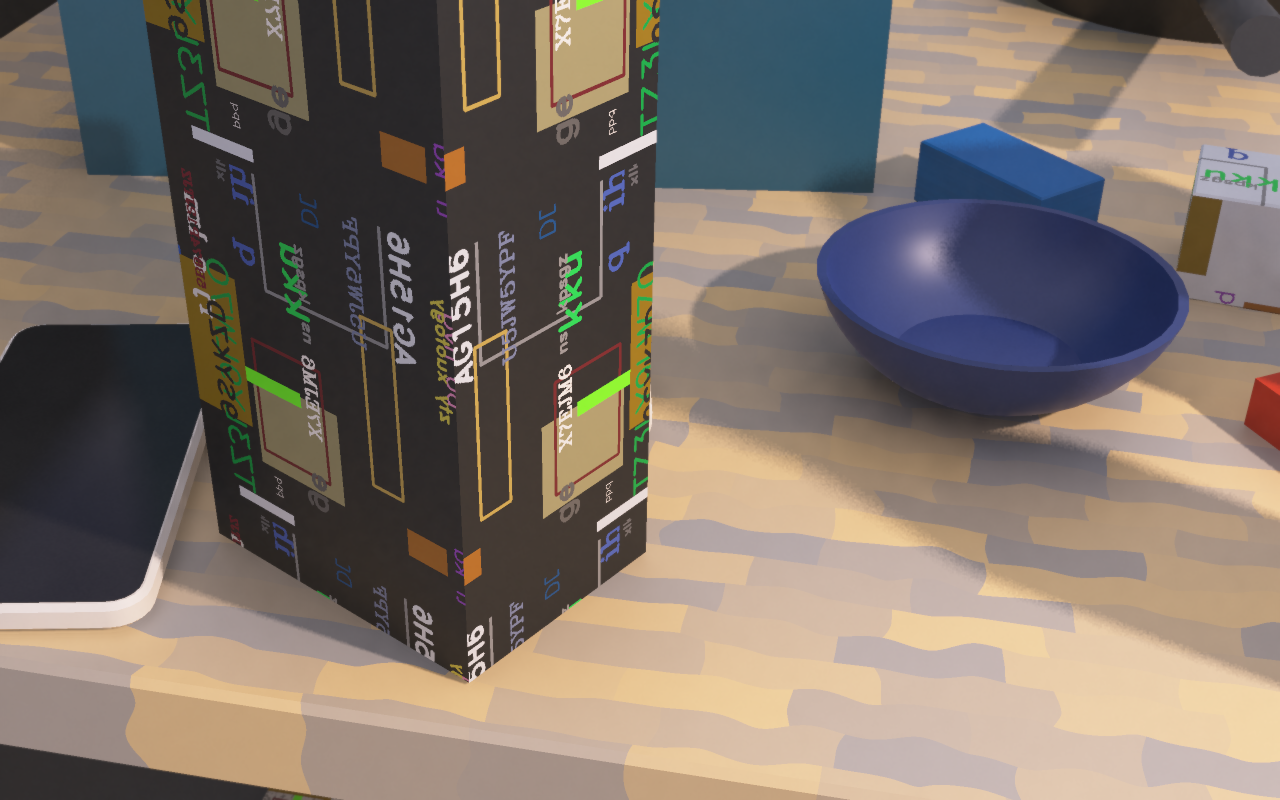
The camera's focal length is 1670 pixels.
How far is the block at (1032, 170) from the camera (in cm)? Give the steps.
True size: about 6.8 cm
Edges: (919, 158), (1104, 179)
Apparent size = sqrt((1104 - 919)^2 + (179 - 158)^2) = 186 px
Distance = focal length * true size / apparent size = 1670 * 6.8 / 186 = 61.1 cm
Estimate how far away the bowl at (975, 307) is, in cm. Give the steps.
True size: about 10.7 cm
Edges: (828, 307), (1188, 307)
Apparent size = 1188 - 828 = 360 px
Distance = focal length * true size / apparent size = 1670 * 10.7 / 360 = 49.6 cm
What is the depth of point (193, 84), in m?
0.369
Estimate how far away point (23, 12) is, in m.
0.777
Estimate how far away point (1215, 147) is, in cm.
58.2
